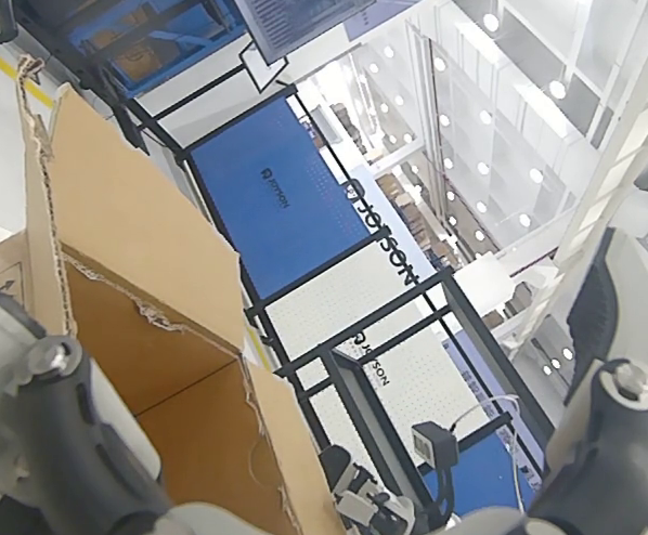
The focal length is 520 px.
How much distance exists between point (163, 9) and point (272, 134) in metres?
1.21

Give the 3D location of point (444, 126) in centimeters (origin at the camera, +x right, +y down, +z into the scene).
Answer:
(177.0, -206.5, 737.9)

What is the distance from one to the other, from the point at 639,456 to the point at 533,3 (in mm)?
6059

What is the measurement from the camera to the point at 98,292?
38.2 centimetres

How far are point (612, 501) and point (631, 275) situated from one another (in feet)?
0.16

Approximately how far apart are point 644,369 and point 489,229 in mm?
8158

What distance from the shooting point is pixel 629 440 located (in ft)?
0.26

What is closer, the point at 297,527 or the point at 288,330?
the point at 297,527

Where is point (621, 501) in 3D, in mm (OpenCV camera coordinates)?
(42, 33, 73)

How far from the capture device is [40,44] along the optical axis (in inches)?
102.85

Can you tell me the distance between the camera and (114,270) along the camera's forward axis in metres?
0.37

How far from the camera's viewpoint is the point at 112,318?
0.42m

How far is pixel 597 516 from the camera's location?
71 millimetres

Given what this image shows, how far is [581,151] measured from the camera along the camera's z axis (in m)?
5.67

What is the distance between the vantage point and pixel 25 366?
0.09m

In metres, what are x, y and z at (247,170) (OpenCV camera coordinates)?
(-0.561, -0.712, 3.796)

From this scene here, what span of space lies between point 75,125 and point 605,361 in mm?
373

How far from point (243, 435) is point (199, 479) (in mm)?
59

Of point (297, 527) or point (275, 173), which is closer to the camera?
point (297, 527)

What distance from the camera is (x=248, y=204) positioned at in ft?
12.21
